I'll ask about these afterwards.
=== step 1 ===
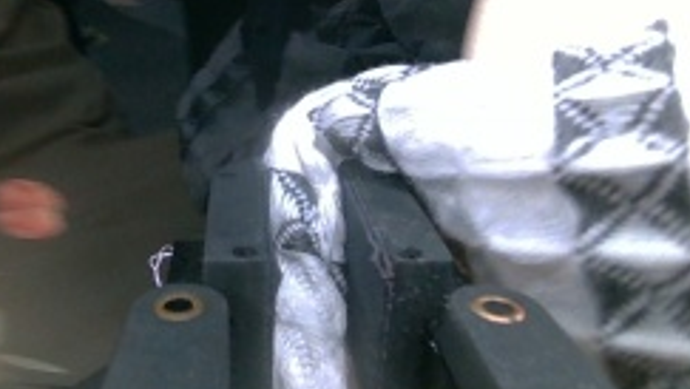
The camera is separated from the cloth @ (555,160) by 80 mm.
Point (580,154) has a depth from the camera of 79 mm.
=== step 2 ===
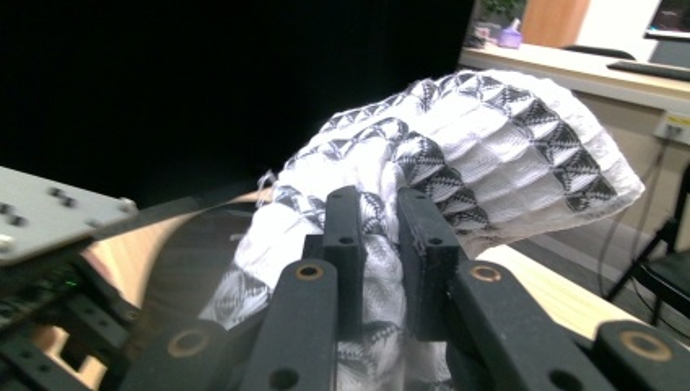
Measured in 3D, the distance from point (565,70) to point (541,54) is 343 mm.
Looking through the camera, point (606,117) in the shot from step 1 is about 79 mm away.
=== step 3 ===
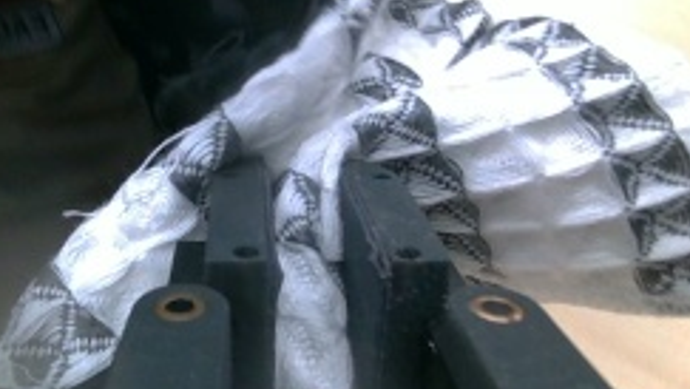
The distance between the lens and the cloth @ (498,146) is 105 mm.
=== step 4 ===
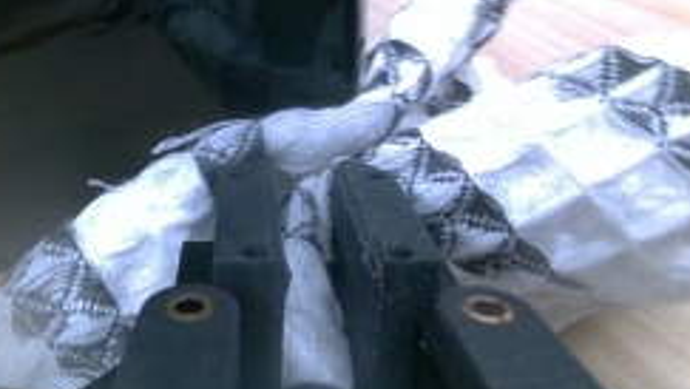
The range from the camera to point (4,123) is 126 mm.
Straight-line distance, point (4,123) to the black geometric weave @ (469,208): 99 mm.
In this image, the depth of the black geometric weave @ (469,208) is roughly 100 mm.
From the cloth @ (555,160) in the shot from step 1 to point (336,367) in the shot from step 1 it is 38 mm.
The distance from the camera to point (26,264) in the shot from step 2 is 148 mm.
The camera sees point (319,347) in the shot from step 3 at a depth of 84 mm.
